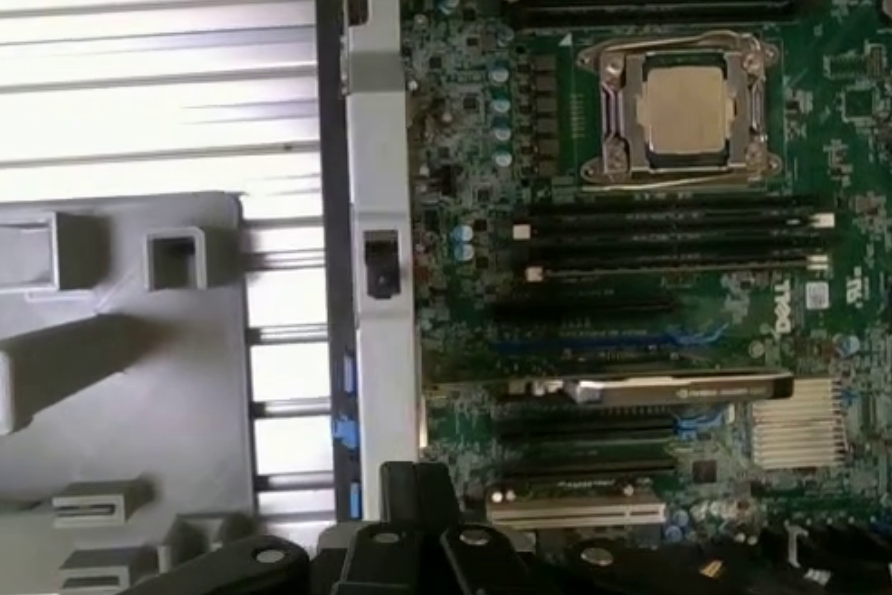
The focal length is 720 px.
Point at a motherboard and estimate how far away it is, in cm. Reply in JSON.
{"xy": [677, 141], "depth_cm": 35.0}
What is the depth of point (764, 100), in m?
0.35
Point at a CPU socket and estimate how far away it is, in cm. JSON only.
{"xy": [681, 100], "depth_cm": 35.0}
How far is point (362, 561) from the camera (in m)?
0.10
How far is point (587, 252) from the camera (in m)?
0.35
